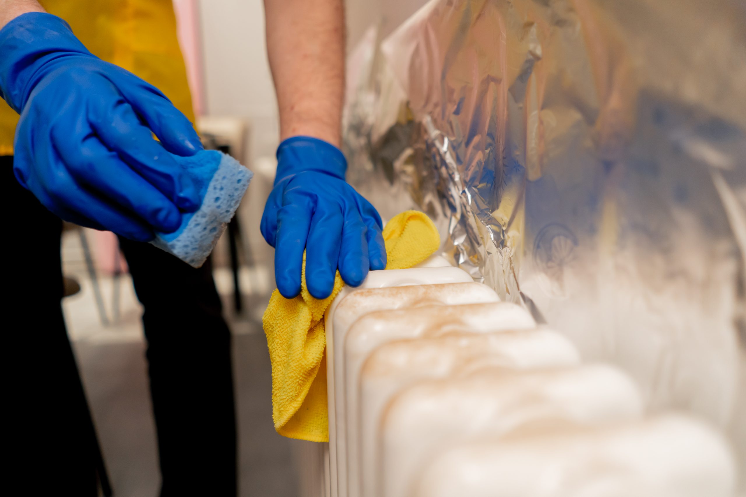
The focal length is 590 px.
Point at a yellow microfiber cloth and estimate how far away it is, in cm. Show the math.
Location: (311, 338)
Opposite edges: (273, 419), (412, 210)
Size in pixels = sqrt((412 - 273)^2 + (419 - 210)^2) = 251 px
True size ≈ 25.5 cm
Distance from the camera = focal length * true size / size in pixels = 590 * 25.5 / 251 = 59.9 cm
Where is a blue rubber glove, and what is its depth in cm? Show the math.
Location: (319, 220)
Opposite edges: (298, 137), (330, 293)
Size in pixels = sqrt((330 - 298)^2 + (293 - 137)^2) = 159 px
True size ≈ 17.9 cm
Distance from the camera = focal length * true size / size in pixels = 590 * 17.9 / 159 = 66.4 cm
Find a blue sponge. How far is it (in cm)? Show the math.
Location: (212, 210)
Opposite edges: (184, 260), (228, 156)
Size in pixels = sqrt((228 - 184)^2 + (260 - 156)^2) = 113 px
True size ≈ 11.4 cm
Distance from the camera = focal length * true size / size in pixels = 590 * 11.4 / 113 = 59.5 cm
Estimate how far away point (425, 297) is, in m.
0.547
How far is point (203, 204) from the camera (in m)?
0.582
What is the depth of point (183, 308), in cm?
92.5
